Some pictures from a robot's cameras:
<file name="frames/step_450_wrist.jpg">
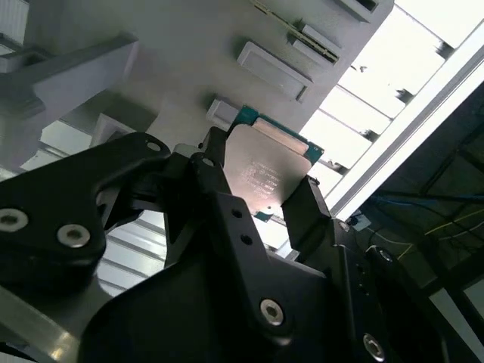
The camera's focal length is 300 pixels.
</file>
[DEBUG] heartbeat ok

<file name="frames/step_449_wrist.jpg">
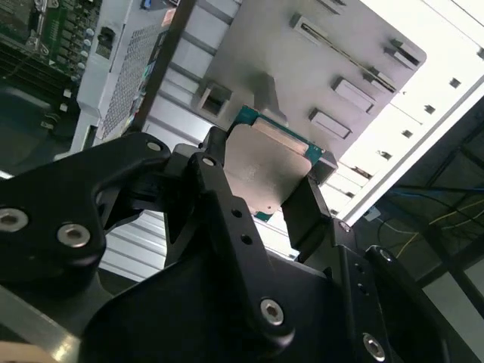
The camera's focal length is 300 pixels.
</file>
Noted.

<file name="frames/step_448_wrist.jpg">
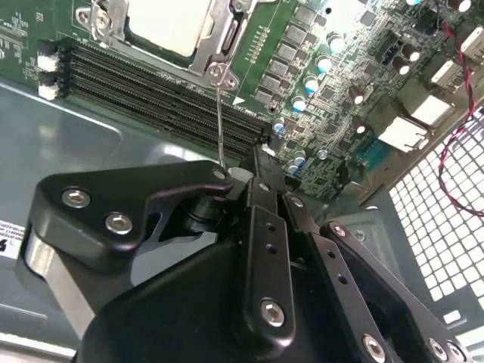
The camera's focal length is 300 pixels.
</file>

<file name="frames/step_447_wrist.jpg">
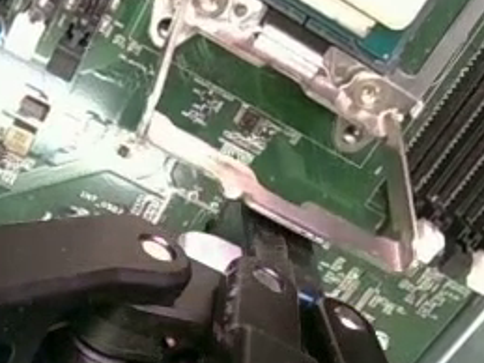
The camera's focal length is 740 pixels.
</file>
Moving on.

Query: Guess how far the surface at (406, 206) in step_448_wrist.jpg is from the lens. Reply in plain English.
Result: Around 18 cm.
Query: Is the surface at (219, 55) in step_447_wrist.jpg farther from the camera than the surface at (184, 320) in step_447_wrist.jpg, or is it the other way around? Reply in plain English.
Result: the surface at (219, 55) in step_447_wrist.jpg
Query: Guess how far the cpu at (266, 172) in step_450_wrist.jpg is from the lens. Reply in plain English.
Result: Estimated at 14 cm.
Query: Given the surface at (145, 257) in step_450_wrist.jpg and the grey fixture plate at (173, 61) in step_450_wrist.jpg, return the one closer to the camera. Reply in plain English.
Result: It looks like the grey fixture plate at (173, 61) in step_450_wrist.jpg is nearer.
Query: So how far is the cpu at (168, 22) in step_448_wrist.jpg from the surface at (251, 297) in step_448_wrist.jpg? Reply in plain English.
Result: It comes to 16 cm.
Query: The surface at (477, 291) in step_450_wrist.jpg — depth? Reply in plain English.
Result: That's 107 cm.
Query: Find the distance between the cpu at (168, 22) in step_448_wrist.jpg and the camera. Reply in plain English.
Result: 17 cm, roughly.
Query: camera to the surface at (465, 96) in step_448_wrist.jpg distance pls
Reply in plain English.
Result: I'd estimate 16 cm.
